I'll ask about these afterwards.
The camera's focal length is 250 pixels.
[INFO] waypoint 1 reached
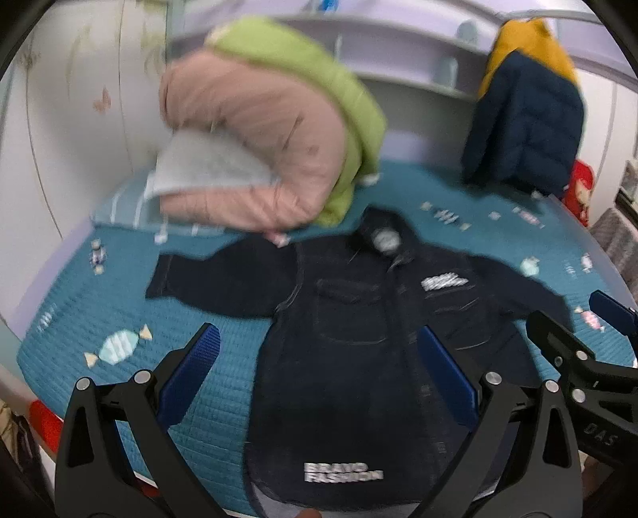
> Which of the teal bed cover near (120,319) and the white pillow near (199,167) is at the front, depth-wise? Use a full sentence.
Between the teal bed cover near (120,319) and the white pillow near (199,167), the one that comes first in depth is the teal bed cover.
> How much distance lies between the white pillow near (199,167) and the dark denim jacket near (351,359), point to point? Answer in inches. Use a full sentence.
The direct distance between the white pillow near (199,167) and the dark denim jacket near (351,359) works out to 19.5 inches.
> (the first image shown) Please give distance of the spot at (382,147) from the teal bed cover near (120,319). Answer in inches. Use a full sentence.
In the real scene, the spot at (382,147) and the teal bed cover near (120,319) are separated by 42.8 inches, point to point.
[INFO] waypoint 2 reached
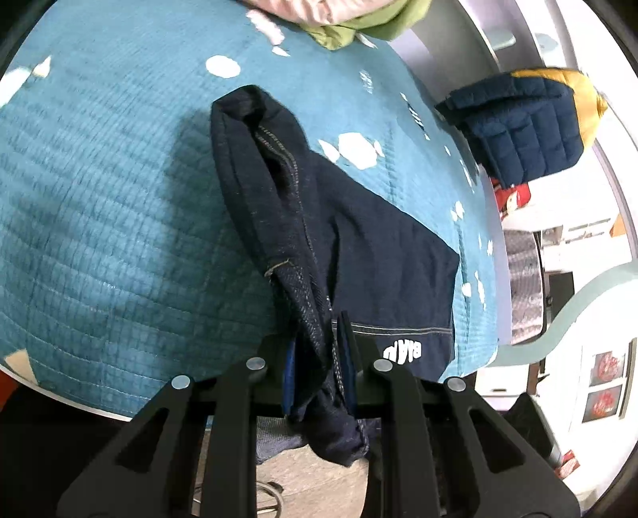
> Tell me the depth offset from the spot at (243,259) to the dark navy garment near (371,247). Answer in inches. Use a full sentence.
The front-to-back separation from the spot at (243,259) back to the dark navy garment near (371,247) is 2.0 inches.
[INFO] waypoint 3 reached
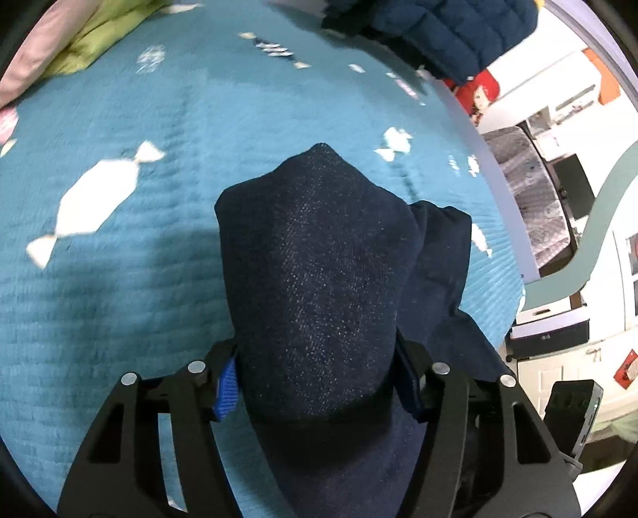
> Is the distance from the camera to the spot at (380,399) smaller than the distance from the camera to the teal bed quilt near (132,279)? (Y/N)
Y
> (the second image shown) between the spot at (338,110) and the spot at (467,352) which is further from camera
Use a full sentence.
Looking at the spot at (338,110) and the spot at (467,352), the one further back is the spot at (467,352).
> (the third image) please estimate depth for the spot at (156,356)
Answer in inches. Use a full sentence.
The z-distance from the camera to the spot at (156,356) is 5.7 inches.
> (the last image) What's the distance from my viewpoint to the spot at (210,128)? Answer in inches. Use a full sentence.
The distance from the camera to the spot at (210,128) is 9.1 inches.
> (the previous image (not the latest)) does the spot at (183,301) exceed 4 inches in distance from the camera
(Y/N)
Y
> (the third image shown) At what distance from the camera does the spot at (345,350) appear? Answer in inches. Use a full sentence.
The spot at (345,350) appears at a camera distance of 3.4 inches.
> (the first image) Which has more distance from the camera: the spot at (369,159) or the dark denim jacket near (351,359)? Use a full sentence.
Out of the dark denim jacket near (351,359) and the spot at (369,159), the one further from the camera is the spot at (369,159).
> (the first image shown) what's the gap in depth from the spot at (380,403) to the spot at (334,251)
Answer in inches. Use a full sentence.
Measured from the camera, the spot at (334,251) sits behind the spot at (380,403) by 8.9 inches.
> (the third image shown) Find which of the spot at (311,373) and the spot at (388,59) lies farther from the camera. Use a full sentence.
Of the pair the spot at (311,373) and the spot at (388,59), the one farther out is the spot at (388,59).
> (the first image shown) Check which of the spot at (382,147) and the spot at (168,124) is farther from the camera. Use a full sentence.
Of the pair the spot at (382,147) and the spot at (168,124), the one farther out is the spot at (382,147).
